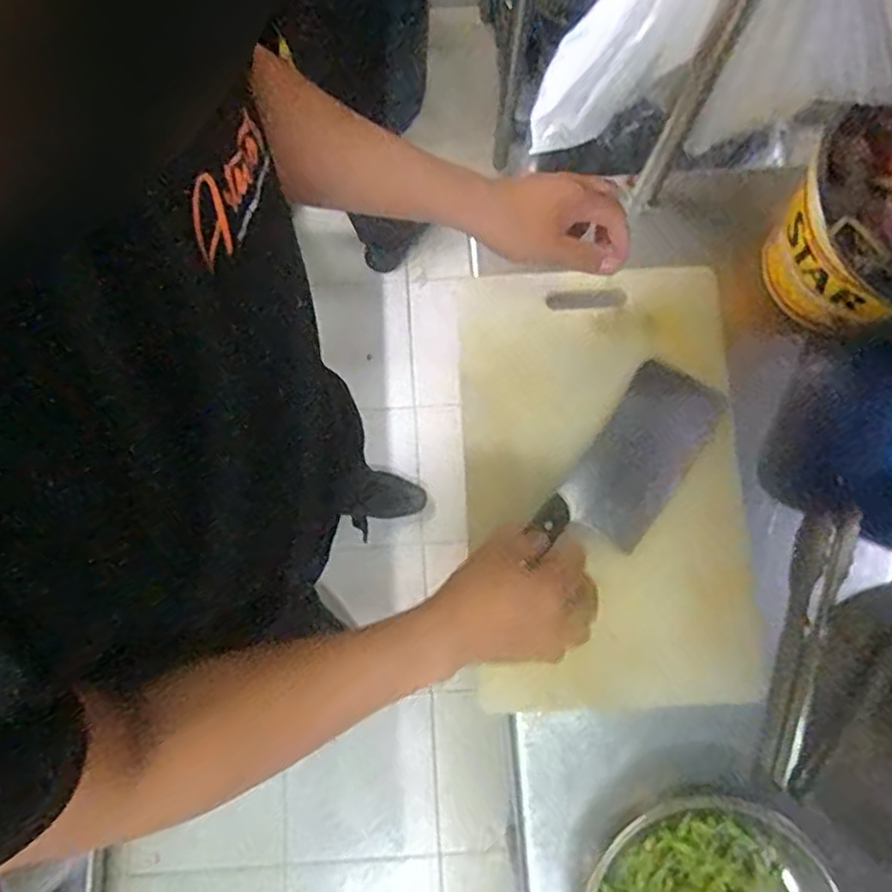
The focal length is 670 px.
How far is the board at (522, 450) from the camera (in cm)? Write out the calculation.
Edges: (591, 276), (619, 709)
Real span ~ 40.5 cm
Span in pixels = sqrt((619 - 591)**2 + (709 - 276)**2) = 434 px
Depth = focal length * real span / span in pixels = 670 * 40.5 / 434 = 62.5 cm
